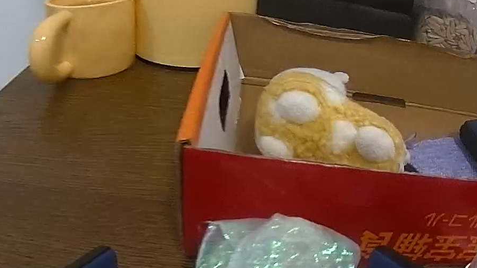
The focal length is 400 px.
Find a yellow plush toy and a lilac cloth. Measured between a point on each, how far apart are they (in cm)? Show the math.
Yellow plush toy: pixel (326, 126), depth ≈ 23.3 cm
Lilac cloth: pixel (443, 158), depth ≈ 29.3 cm
Gap across the image ≈ 11.4 cm
Depth gap = 29.3 − 23.3 = 6.0 cm
Distance = √(gap across the image² + depth gap²) = √(11.4² + 6.0²) = 12.9 cm
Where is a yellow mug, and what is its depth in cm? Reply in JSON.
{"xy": [87, 36], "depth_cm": 34.5}
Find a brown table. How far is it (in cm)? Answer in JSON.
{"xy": [44, 179], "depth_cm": 24.2}
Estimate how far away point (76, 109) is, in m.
0.321
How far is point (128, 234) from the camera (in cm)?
21.2
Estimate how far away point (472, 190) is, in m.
0.163
